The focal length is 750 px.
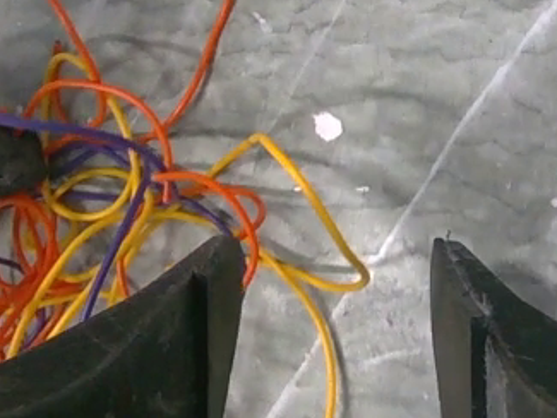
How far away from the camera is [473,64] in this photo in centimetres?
15.3

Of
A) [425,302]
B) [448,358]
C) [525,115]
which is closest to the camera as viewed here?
[448,358]

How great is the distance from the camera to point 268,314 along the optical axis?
19.5 centimetres

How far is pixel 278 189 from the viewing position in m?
0.19

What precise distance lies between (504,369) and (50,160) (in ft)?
0.57

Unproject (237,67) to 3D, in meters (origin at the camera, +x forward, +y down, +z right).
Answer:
(0.186, -0.035, -0.010)

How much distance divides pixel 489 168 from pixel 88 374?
102 millimetres

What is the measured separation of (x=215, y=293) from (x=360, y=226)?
0.06 m

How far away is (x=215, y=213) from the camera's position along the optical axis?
0.651 ft

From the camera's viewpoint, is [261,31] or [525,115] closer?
[525,115]

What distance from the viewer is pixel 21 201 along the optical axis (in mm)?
225

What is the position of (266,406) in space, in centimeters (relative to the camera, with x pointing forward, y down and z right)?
(20.2, 5.2, -0.2)

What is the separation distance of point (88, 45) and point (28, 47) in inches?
0.93

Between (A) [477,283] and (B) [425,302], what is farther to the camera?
(B) [425,302]

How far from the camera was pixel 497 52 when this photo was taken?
0.492 feet

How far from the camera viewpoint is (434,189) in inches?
6.45

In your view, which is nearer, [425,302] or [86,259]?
[425,302]

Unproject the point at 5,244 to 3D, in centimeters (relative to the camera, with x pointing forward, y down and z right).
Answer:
(24.2, 1.0, -8.3)

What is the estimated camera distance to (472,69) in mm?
154

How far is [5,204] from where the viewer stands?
0.769ft

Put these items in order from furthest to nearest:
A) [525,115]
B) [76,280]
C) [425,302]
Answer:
[76,280], [425,302], [525,115]

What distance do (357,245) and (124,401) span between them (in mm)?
105

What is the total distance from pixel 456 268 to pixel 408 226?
0.05 metres
